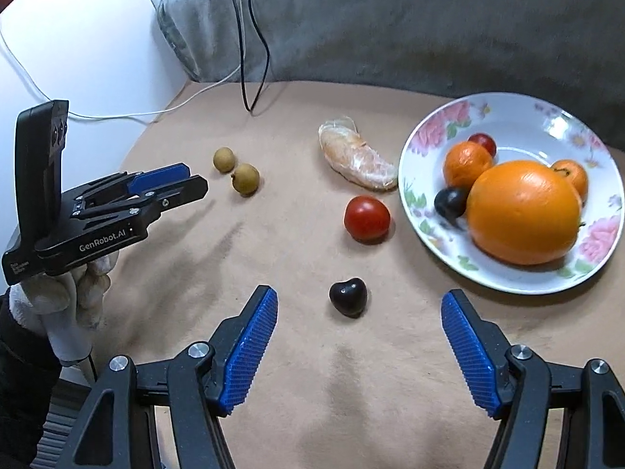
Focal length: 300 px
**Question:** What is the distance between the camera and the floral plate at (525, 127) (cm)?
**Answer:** Close to 21.8 centimeters.

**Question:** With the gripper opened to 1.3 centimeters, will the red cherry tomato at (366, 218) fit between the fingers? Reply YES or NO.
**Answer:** NO.

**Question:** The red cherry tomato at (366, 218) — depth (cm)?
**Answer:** Its depth is about 20.0 centimeters.

